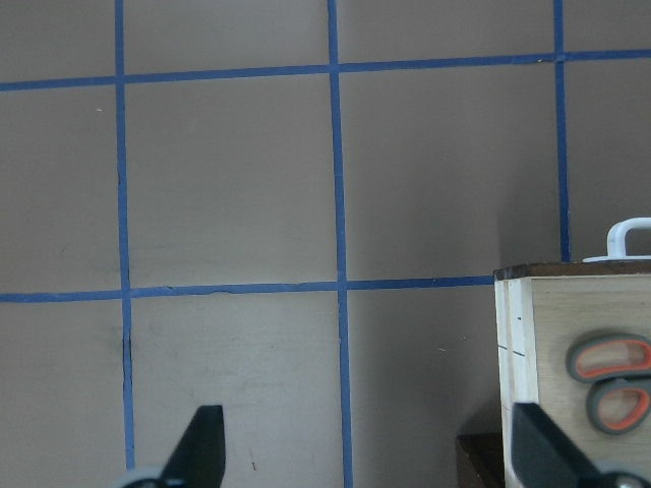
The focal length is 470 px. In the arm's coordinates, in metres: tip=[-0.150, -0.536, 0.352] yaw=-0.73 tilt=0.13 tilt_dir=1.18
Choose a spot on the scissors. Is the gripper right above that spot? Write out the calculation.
Scissors: at (613, 361)
Where the gripper would land: (354, 304)
Error right in the image ≈ 0.213 m
Error up in the image ≈ -0.037 m
Image right, in the arm's axes = (cos(yaw), sin(yaw)) = (cos(-0.73), sin(-0.73)) = (0.745, -0.667)
Image up, in the arm's axes = (-sin(yaw), cos(yaw)) = (0.667, 0.745)
Move = error right × image right + error up × image up = 0.213 × (0.745, -0.667) + (-0.037) × (0.667, 0.745) = (0.134, -0.170) m
New position = tip + move = (-0.150, -0.536) + (0.134, -0.170) = (-0.016, -0.706) m
Length of the move = √(0.134² + (-0.170)²) = 0.216 m
Lined up (within 0.02 m)? 0.216 ≥ 0.02, so no
